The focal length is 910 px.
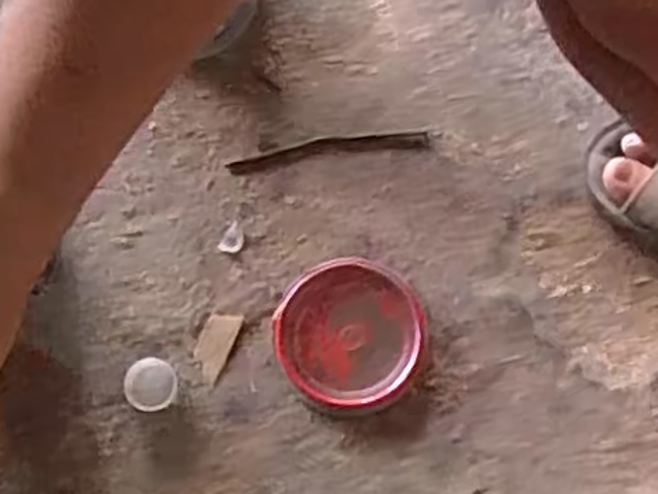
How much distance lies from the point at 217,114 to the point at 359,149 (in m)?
0.108

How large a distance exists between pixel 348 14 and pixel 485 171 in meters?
0.160

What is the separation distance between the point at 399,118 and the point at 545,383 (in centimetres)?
21.5

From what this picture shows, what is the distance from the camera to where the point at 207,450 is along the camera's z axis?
0.603m

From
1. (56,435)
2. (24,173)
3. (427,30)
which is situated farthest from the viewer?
(427,30)

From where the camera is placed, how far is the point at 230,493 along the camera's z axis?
59.7cm

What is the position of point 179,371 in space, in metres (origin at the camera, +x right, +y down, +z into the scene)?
(-0.101, 0.084, 0.612)

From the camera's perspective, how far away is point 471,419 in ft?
1.984

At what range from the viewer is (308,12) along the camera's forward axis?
2.268ft

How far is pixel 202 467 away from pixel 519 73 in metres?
0.365

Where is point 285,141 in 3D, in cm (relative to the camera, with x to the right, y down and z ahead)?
(-3.2, -7.7, 65.9)

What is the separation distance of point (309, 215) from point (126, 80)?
33.5 centimetres

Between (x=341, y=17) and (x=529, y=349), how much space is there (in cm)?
28.4

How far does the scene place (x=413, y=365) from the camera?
61.1 centimetres

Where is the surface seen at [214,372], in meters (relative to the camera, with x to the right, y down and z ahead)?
(-0.077, 0.085, 0.613)

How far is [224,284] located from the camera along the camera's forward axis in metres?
0.632

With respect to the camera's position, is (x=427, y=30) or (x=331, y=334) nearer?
(x=331, y=334)

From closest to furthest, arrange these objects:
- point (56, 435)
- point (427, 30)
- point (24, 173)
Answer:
point (24, 173)
point (56, 435)
point (427, 30)

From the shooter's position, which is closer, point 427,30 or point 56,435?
point 56,435

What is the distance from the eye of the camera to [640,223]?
2.075 ft

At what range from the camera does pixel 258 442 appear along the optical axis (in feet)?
1.981

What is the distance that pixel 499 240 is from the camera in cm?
63.8
